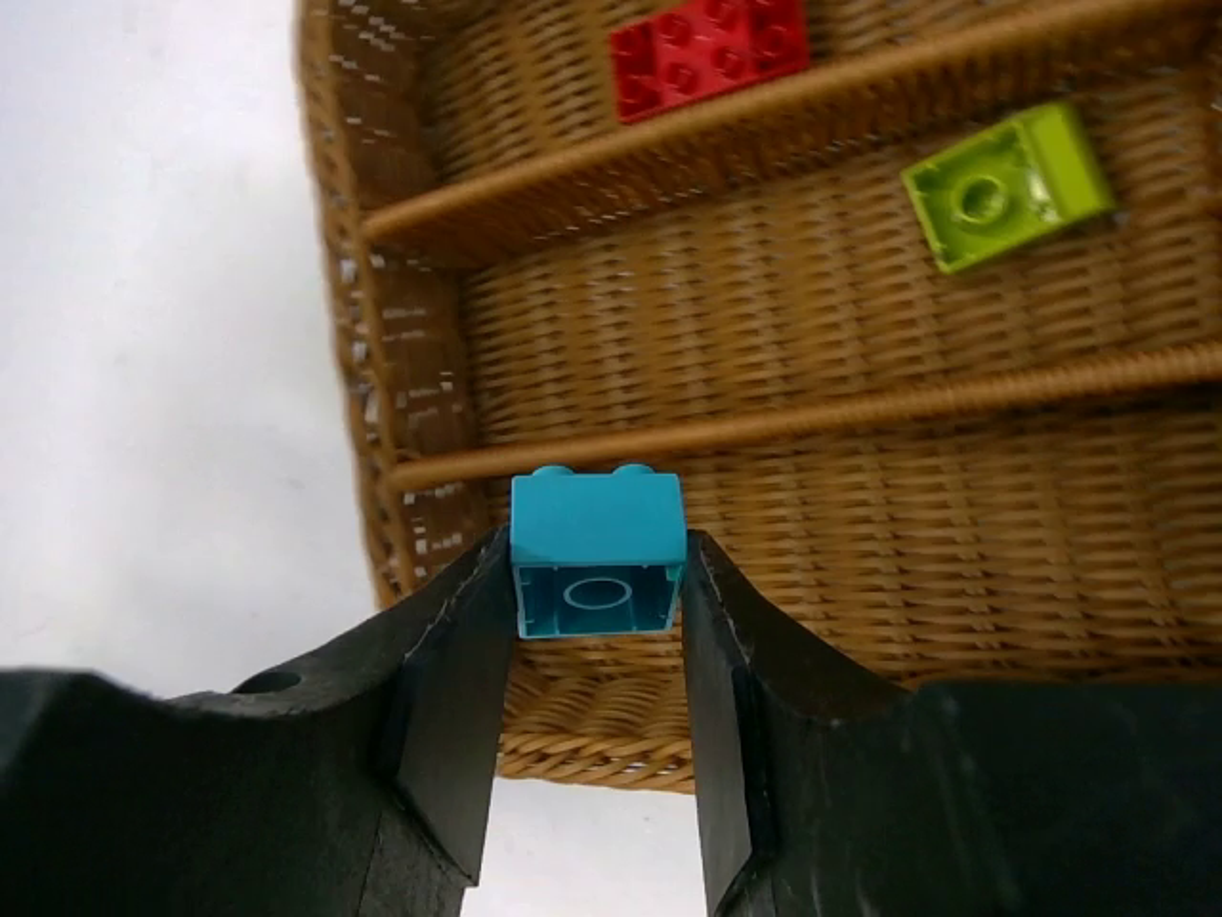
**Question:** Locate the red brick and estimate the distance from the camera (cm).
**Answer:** (709, 52), 23.6 cm

